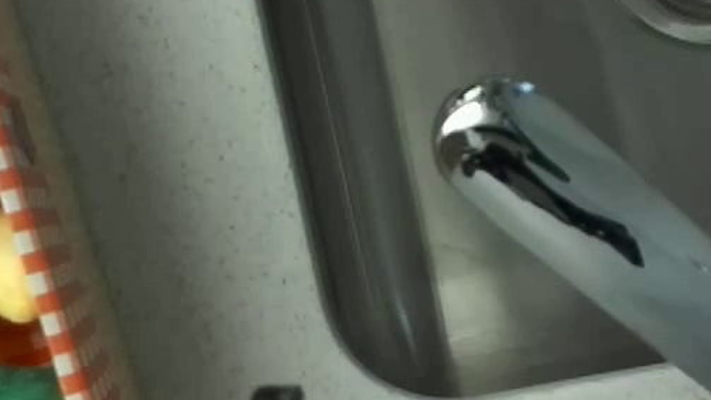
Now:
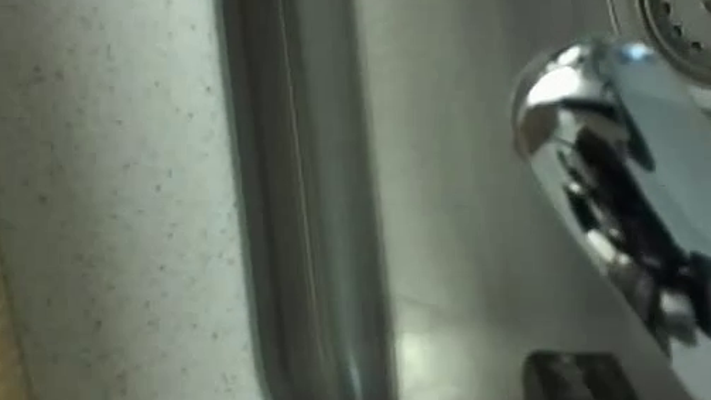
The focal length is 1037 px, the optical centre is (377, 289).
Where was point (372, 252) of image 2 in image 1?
[407, 206]
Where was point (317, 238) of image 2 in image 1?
[356, 198]
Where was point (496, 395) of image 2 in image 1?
[532, 324]
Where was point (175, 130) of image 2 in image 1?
[231, 105]
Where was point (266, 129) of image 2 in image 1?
[301, 103]
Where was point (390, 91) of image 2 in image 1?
[408, 58]
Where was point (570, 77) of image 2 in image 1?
moved
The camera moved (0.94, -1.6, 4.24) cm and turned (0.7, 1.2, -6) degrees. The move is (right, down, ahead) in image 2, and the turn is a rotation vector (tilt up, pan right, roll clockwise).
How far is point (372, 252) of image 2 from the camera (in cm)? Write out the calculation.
Same point in image 1: (407, 206)
Lens distortion: small
Corrected for the turn = (407, 206) rotated by (-0.7, -1.2, 6) degrees = (393, 221)
Disparity in y = 221 - 252 = -31 px
Pixels from centre = 221 - 289 = -68 px
Depth = (focal length · move down - pixels from centre · move ahead) / disparity = (1037 · (-1.6) - (-68) · 4.24) / (-31) = (-1659.2 - (-288.32)) / (-31) = -1370.88 / (-31) = 44.2 cm
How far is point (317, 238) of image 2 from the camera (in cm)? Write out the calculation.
Same point in image 1: (356, 198)
Lens distortion: small
Corrected for the turn = (356, 198) rotated by (-0.7, -1.2, 6) degrees = (343, 208)
Disparity in y = 208 - 238 = -30 px
Pixels from centre = 208 - 289 = -81 px
Depth = (focal length · move down - pixels from centre · move ahead) / disparity = (1037 · (-1.6) - (-81) · 4.24) / (-30) = (-1659.2 - (-343.44)) / (-30) = -1315.76 / (-30) = 43.9 cm
